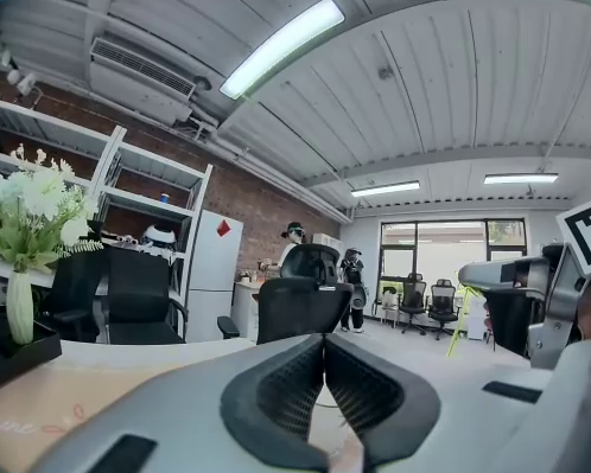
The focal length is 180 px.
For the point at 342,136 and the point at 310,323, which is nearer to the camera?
the point at 310,323

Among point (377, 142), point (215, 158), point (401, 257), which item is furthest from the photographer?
point (401, 257)

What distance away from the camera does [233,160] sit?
2503mm

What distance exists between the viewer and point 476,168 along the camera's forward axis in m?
1.903

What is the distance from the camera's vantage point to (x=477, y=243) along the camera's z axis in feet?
8.825

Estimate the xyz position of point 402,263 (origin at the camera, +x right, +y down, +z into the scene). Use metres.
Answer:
(2.611, 0.654, 3.852)

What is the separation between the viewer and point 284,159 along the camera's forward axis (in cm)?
300.8

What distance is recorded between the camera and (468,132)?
1.420 m

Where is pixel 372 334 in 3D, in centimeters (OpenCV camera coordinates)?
(133.3, 176.7, 273.0)

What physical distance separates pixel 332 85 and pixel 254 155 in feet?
6.025

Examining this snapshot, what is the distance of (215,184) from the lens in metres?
2.486

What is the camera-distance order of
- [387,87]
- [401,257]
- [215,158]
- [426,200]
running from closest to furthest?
1. [387,87]
2. [215,158]
3. [426,200]
4. [401,257]

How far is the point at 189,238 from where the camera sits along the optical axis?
1.638 metres

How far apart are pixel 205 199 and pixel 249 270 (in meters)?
1.246

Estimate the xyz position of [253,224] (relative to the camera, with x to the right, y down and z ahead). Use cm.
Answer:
(-68.6, -19.5, 291.7)

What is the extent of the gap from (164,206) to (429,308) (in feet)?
14.612

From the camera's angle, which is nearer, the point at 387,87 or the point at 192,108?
the point at 387,87

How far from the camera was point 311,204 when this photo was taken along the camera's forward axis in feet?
12.624

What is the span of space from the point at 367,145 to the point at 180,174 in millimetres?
2373

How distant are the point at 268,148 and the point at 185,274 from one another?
7.240ft

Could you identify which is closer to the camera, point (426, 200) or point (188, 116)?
point (188, 116)

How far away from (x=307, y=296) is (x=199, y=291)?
1.502m

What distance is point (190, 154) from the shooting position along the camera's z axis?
221.6cm
